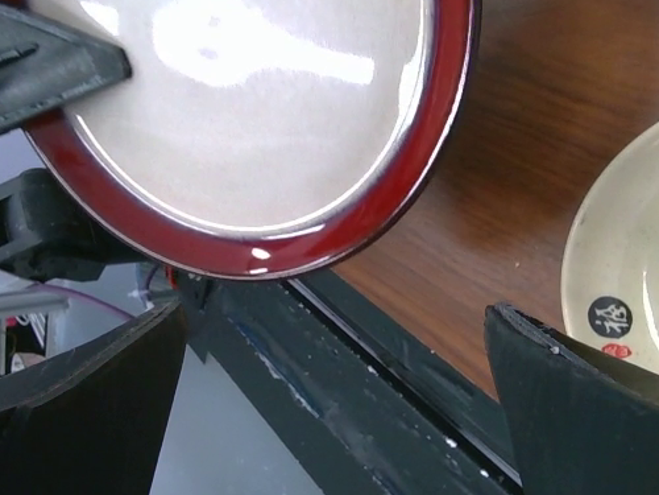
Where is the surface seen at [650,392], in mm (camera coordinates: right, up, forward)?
(50, -23, 80)

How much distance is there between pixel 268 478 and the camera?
41.8cm

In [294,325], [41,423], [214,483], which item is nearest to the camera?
[41,423]

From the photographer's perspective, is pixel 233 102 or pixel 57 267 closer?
pixel 233 102

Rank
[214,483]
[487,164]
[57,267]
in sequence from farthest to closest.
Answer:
[214,483], [57,267], [487,164]

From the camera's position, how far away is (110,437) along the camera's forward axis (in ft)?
0.33

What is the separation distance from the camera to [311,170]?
0.20m

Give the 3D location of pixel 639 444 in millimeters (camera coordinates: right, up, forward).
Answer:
(44, -28, 72)

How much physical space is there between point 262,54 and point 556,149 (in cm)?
13.7

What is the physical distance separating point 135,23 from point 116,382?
159mm

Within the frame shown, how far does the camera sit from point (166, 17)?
0.20 m

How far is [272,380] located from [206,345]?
100mm

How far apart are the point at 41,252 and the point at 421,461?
31.9 cm

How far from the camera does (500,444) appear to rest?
27.3 cm

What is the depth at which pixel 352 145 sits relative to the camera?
19.2cm

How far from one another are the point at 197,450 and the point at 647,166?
1.515 feet

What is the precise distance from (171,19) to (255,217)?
83 millimetres

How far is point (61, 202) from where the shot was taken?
0.41 meters

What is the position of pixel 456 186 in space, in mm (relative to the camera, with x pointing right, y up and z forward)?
(67, 32, 274)

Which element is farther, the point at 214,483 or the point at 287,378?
the point at 214,483

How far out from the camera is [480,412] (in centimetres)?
28.0

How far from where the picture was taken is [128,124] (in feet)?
0.74

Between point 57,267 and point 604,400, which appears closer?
point 604,400
